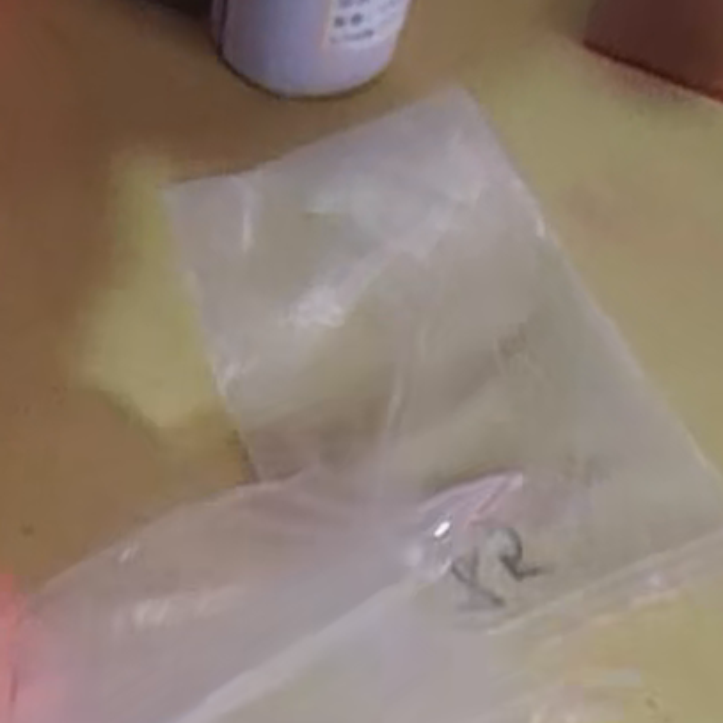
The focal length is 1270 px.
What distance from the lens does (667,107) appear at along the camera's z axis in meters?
0.719

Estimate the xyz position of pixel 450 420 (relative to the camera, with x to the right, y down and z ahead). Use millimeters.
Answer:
(40, 27, 614)

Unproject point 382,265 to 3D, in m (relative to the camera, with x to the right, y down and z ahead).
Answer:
(0.009, -0.047, 0.621)

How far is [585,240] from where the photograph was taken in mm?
687

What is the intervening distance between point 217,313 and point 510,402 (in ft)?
0.472

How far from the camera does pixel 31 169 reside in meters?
0.633

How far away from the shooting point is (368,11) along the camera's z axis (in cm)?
63.2

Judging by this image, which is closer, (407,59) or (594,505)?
(594,505)

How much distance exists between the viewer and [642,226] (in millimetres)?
695

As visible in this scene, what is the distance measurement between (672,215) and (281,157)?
21.0 centimetres

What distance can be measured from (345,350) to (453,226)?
0.296ft

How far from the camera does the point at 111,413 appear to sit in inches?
23.10

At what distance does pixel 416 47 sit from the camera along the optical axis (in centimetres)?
71.3

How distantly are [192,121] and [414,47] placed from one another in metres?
0.139

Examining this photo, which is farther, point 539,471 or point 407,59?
point 407,59

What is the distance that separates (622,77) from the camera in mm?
722

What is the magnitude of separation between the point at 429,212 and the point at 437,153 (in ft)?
0.113

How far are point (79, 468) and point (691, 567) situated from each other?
0.897 ft

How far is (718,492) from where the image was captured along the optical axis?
607 millimetres

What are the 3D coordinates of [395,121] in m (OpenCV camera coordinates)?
(0.017, -0.122, 0.647)
